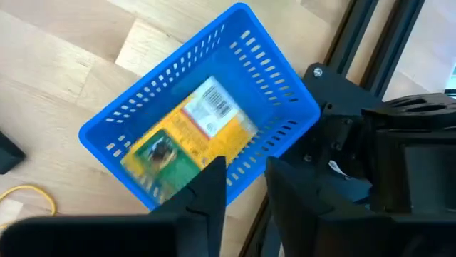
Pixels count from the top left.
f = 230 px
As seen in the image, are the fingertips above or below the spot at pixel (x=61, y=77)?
below
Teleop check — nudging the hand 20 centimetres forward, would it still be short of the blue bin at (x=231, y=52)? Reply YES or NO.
NO
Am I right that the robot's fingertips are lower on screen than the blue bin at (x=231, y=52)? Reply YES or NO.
YES
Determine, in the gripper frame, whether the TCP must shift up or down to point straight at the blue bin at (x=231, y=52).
up
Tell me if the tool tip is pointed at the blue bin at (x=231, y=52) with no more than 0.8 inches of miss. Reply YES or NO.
NO
